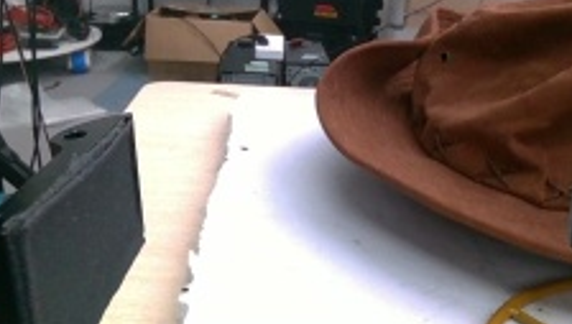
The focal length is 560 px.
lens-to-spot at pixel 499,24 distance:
0.323 m
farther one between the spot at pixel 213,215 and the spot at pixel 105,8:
the spot at pixel 105,8
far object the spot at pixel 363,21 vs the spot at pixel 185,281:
the spot at pixel 363,21
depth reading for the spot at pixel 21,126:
2.121 m
